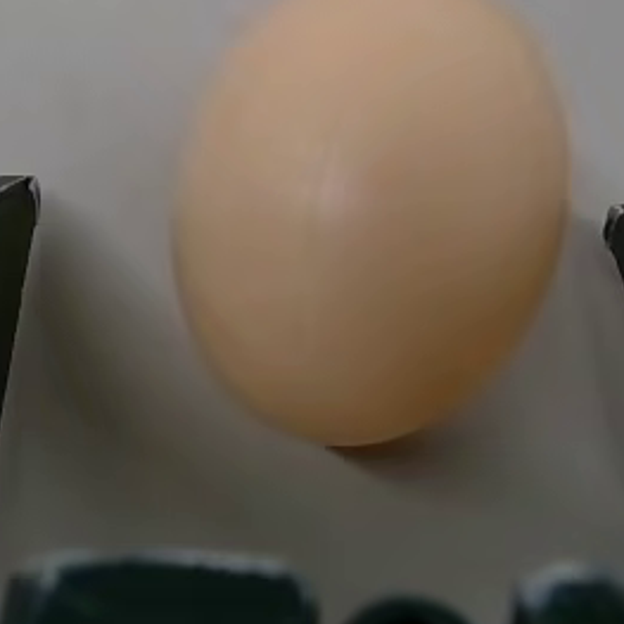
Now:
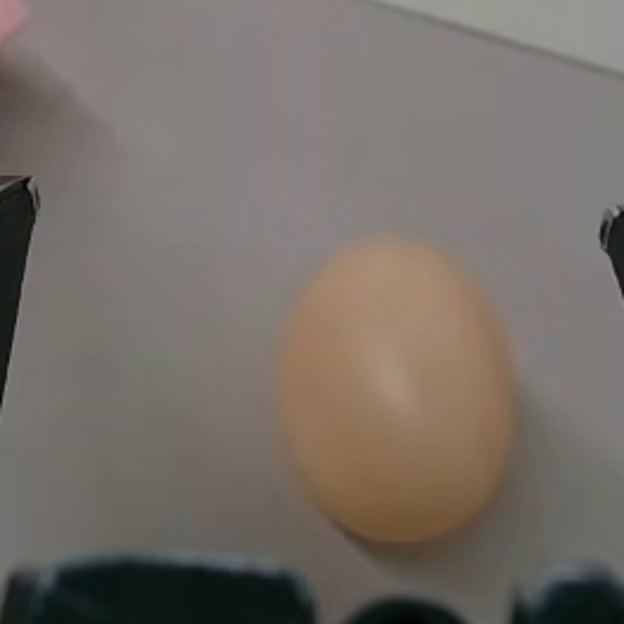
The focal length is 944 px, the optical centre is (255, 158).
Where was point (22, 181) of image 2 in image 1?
on the gripper
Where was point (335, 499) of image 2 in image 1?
out of view
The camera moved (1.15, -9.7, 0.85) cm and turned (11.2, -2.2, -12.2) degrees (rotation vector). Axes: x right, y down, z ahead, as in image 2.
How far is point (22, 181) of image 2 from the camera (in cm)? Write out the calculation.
Match in image 1: it moves with the camera, so can't triangulate
Depth ≈ 9.7 cm
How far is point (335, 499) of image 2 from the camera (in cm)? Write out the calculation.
Match in image 1: out of view, so can't triangulate
Depth ≈ 14.1 cm
